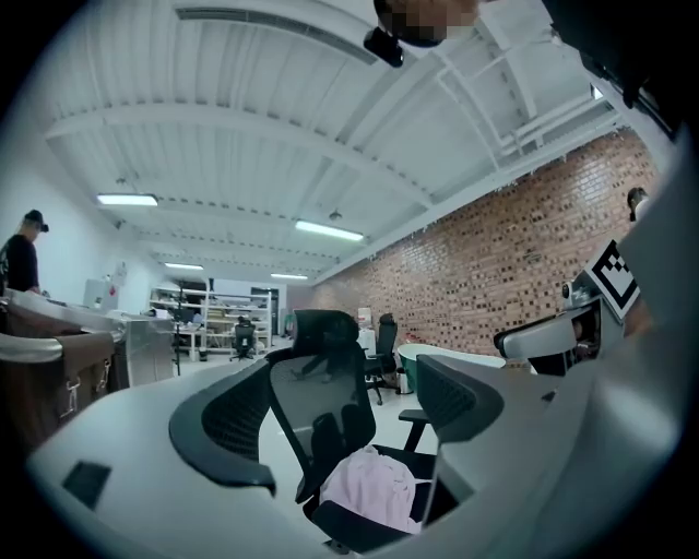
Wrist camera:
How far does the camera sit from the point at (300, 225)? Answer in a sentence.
In this image, the depth of the point at (300, 225) is roughly 2378mm.
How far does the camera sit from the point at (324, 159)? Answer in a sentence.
In this image, the depth of the point at (324, 159) is roughly 1749mm.
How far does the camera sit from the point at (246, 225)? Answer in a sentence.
In this image, the depth of the point at (246, 225) is roughly 2972mm.
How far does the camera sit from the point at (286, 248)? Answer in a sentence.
In this image, the depth of the point at (286, 248) is roughly 4198mm.
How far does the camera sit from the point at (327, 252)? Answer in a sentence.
In this image, the depth of the point at (327, 252) is roughly 4698mm.
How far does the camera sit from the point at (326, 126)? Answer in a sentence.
In this image, the depth of the point at (326, 126) is roughly 1327mm.
